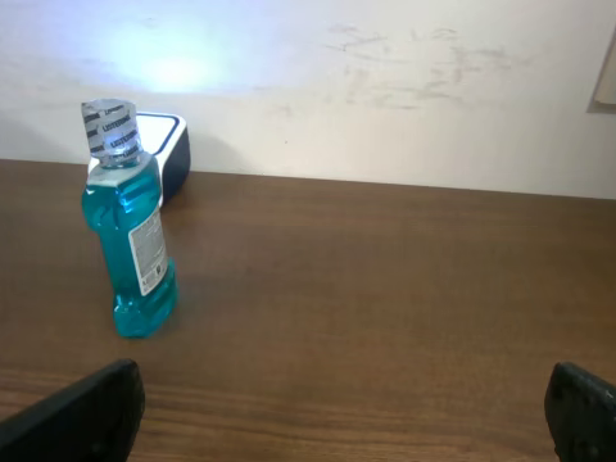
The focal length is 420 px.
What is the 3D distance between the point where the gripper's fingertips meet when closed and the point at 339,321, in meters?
0.270

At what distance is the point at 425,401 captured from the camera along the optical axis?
0.289 meters

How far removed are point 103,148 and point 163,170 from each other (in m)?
0.237

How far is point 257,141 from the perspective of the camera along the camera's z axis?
0.620m

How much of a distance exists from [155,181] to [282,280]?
15.5 cm

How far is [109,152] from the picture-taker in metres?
0.281

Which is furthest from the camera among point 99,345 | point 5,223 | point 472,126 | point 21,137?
point 21,137

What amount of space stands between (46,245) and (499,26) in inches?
23.21

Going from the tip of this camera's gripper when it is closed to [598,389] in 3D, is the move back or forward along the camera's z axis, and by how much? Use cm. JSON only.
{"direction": "back", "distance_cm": 2.2}

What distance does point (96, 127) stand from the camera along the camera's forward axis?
27.2cm

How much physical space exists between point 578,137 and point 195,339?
57.4cm

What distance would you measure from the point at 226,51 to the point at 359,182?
259mm

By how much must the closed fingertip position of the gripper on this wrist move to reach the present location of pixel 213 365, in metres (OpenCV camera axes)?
(-0.078, 0.066, 0.223)

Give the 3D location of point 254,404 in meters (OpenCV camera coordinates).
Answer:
(-0.036, 0.118, 0.287)

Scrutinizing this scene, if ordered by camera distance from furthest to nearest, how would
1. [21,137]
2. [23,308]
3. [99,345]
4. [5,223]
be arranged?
[21,137] → [5,223] → [23,308] → [99,345]

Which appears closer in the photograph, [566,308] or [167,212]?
[566,308]

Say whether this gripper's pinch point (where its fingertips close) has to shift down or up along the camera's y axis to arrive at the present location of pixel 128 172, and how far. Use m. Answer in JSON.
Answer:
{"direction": "up", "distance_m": 0.074}

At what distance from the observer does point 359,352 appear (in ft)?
1.080

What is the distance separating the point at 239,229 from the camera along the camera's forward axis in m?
0.499

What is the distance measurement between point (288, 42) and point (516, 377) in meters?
0.471

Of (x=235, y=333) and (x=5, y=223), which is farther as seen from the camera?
(x=5, y=223)

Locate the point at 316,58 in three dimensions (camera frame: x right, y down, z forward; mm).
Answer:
(12, -230, 553)

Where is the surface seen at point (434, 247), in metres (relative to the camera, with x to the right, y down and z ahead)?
(0.147, 0.019, 0.472)

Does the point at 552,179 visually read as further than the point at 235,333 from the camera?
Yes

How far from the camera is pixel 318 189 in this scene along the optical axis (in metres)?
0.602

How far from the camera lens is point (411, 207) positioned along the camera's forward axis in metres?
0.559

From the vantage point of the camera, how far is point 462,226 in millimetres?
514
